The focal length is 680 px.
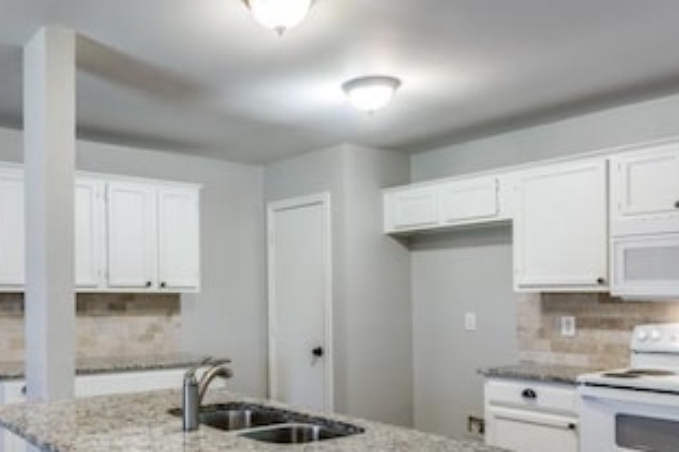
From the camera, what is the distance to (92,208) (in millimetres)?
4118

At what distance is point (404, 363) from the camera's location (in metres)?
5.09

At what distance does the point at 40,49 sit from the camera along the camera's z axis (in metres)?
2.79

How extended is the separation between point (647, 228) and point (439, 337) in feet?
5.80

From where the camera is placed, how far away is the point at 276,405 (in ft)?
8.24

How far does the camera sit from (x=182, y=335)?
4.90m

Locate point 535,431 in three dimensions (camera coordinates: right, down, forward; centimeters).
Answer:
(103, 110, 374)

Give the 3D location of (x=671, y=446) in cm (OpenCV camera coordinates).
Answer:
(144, 98, 317)

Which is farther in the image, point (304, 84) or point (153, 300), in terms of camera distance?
point (153, 300)

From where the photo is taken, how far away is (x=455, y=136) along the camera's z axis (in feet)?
16.0

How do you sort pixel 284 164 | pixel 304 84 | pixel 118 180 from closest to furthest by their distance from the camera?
pixel 304 84 → pixel 118 180 → pixel 284 164

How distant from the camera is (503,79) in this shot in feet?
12.1

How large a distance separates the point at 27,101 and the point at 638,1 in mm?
2496

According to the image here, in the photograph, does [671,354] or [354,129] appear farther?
[354,129]

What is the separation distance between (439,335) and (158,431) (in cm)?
324

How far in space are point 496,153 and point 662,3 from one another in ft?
6.56

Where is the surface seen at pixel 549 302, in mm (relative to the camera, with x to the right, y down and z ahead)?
(1265, 486, 4400)

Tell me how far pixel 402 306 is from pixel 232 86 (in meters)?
2.29

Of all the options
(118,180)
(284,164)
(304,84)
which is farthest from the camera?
(284,164)

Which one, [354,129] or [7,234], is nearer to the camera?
[7,234]

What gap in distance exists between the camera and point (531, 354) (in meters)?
4.45

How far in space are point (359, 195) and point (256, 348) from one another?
1.48 metres

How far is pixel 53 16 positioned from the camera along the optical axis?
105 inches
